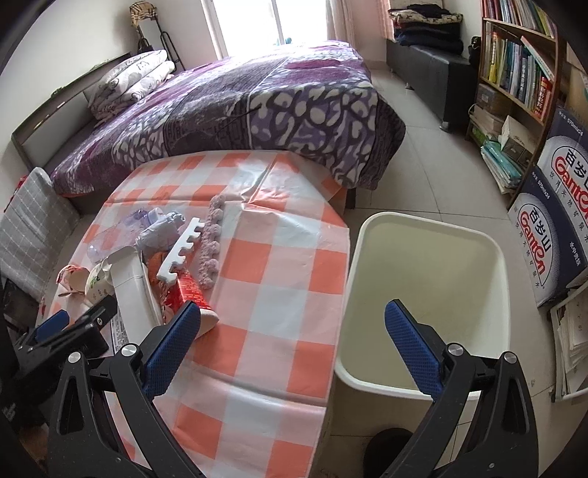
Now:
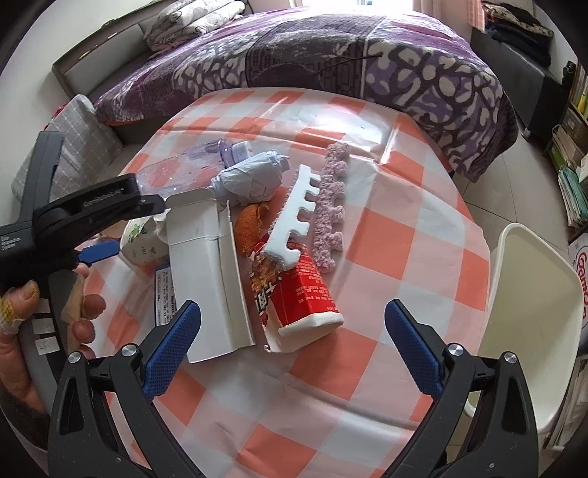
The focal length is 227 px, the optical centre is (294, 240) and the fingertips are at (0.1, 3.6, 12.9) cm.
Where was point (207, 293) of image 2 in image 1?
[140, 313]
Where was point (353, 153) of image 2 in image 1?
[228, 200]
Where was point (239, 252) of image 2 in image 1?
[150, 282]
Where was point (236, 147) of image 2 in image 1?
[150, 213]
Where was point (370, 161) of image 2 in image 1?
[240, 203]
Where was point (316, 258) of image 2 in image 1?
[199, 279]
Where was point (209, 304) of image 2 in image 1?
[140, 319]
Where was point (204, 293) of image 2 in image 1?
[138, 314]
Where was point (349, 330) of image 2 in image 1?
[225, 324]
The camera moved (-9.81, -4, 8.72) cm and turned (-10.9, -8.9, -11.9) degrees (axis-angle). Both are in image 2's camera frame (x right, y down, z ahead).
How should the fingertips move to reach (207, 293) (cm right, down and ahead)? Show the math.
In image 1: (140, 313)
Lens distortion: too large to triangulate
Depth by eye ≈ 18.3 cm
Right of the camera ≈ -7.5 cm
Down from the camera ≈ 4.6 cm
Offset = (right, down, depth) - fingertips = (-7.5, 4.6, 18.3) - (0.1, 3.6, 12.9) = (-7.6, 1.0, 5.4) cm
Would the fingertips close on that exact spot? no
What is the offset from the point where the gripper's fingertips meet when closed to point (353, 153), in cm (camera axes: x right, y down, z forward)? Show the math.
In image 1: (228, 200)
Lens distortion: too large to triangulate
Depth by eye ≈ 24.8 cm
Right of the camera ≈ 7.0 cm
Down from the camera ≈ -10.2 cm
Offset = (right, down, depth) - fingertips = (7.0, -10.2, 24.8) - (0.1, 3.6, 12.9) = (6.9, -13.8, 11.9) cm
Would the fingertips close on that exact spot? no
